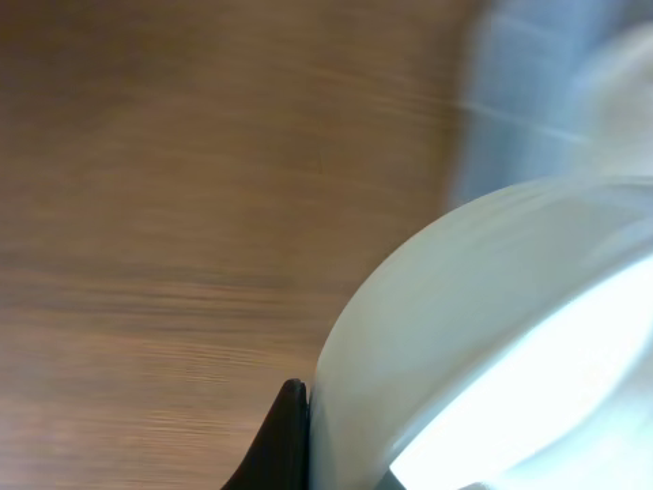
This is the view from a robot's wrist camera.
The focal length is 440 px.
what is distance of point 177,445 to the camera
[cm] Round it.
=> 28 cm
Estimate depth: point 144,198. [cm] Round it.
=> 28 cm
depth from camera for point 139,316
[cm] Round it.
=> 28 cm
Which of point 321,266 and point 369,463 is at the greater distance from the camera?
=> point 321,266
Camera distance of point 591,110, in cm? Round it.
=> 35 cm
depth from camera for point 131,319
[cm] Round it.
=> 28 cm
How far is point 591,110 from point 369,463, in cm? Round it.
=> 38 cm
